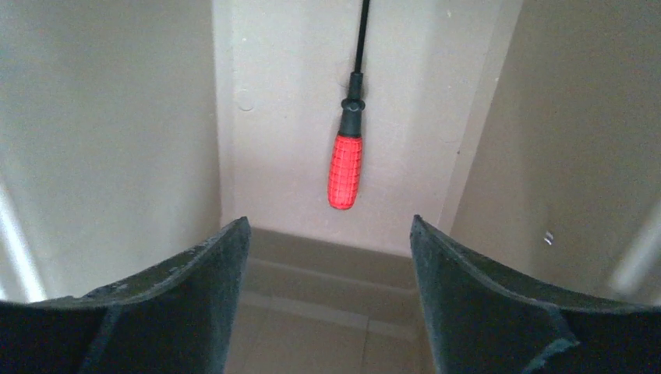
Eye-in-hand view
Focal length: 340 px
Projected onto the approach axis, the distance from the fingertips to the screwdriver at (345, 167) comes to 80 mm.
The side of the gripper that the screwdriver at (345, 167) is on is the right.
